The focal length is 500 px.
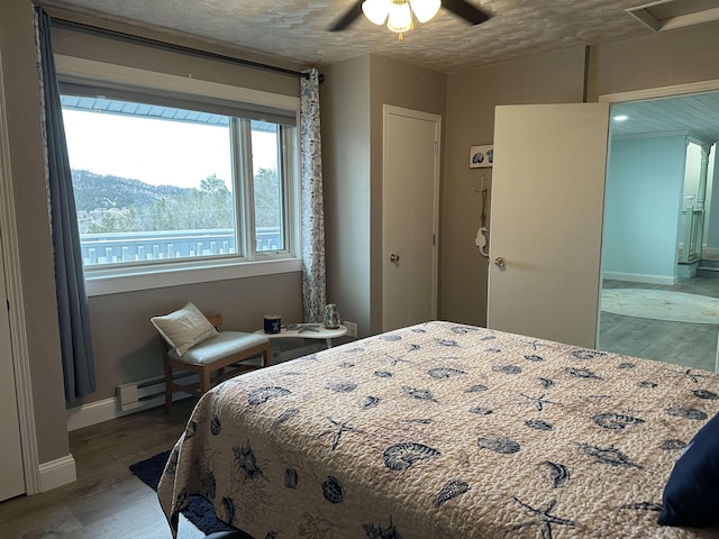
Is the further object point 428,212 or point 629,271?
point 629,271

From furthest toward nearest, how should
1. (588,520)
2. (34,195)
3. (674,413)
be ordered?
(34,195) → (674,413) → (588,520)

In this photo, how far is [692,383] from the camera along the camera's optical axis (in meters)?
1.77

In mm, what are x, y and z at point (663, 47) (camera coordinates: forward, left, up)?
(3256, -1977, 1443)

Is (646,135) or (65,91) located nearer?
(65,91)

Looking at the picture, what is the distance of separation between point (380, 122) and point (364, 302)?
139cm

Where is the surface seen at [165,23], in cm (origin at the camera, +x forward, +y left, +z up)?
(303, 117, 149)

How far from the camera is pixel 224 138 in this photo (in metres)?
3.73

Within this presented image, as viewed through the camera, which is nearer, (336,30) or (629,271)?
(336,30)

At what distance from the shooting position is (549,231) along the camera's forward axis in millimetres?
3639

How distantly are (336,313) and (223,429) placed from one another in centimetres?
211

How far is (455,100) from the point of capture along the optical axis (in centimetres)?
434

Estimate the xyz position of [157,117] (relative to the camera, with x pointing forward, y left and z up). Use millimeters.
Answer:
(3357, 1353, 1021)

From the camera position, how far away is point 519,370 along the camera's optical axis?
192cm

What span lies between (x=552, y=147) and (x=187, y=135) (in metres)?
2.59

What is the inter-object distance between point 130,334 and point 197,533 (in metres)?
1.56

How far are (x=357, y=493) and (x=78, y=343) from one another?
7.50 feet

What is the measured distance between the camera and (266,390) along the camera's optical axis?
5.57 ft

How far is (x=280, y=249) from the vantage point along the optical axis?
4145 mm

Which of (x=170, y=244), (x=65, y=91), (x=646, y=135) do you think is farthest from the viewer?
(x=646, y=135)

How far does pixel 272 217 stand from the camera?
4.06 meters

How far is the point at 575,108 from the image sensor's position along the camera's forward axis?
3473 millimetres

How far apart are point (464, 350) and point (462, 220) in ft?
7.85
